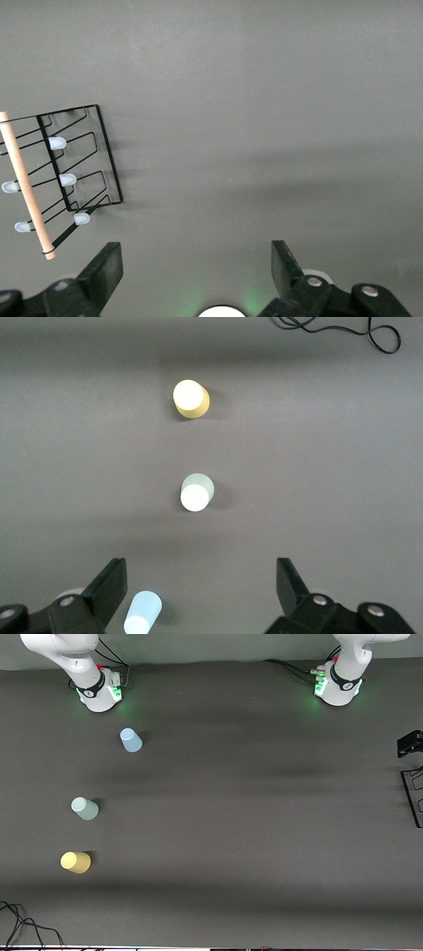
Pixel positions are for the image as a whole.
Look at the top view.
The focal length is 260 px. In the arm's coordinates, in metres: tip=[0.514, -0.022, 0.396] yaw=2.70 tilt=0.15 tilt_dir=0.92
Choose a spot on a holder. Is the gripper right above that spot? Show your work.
Holder: at (72, 178)
Where the gripper would land: (214, 146)
Gap right in the image: about -0.275 m
Gap up in the image: about -0.046 m
Image right, in the arm's axes = (cos(yaw), sin(yaw)) = (cos(2.70), sin(2.70)) = (-0.904, 0.427)
Image up, in the arm's axes = (-sin(yaw), cos(yaw)) = (-0.427, -0.904)
Move = gap right * image right + gap up * image up = -0.275 * (-0.904, 0.427) + (-0.046) * (-0.427, -0.904) = (0.268, -0.076) m
Goal = tip + move = (0.514, -0.022) + (0.268, -0.076) = (0.782, -0.098) m
Distance to move = sqrt(0.268^2 + (-0.076)^2) = 0.279 m
Lined up (within 0.02 m)? 0.279 >= 0.02, so no
